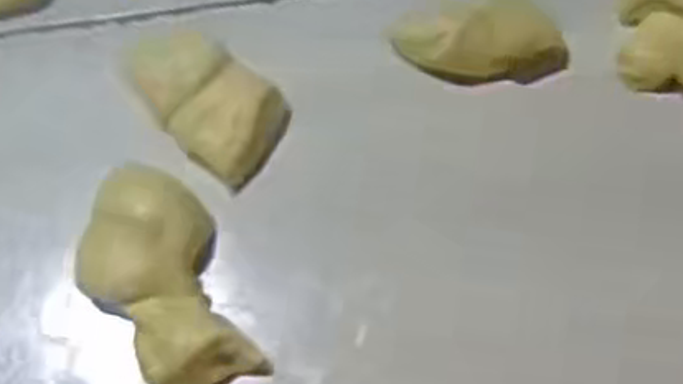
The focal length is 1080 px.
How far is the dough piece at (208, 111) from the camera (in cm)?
49.0
